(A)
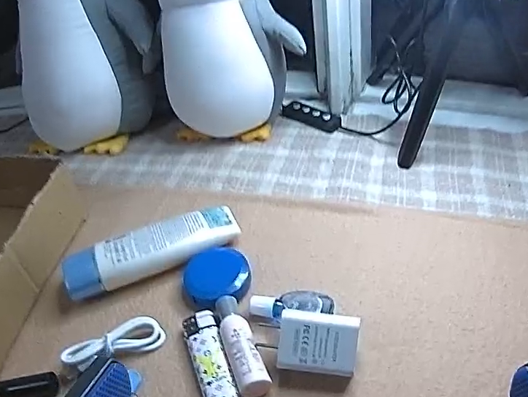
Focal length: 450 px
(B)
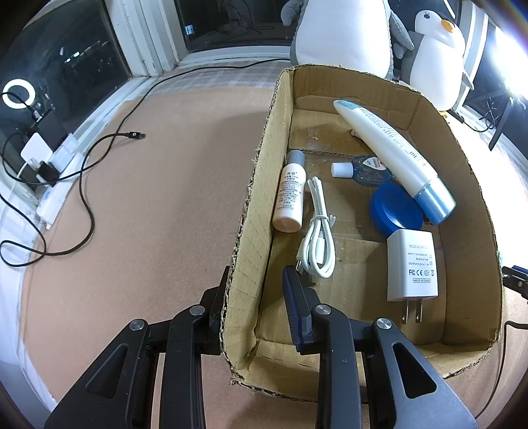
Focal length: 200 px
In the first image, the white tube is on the left.
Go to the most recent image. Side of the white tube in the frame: right.
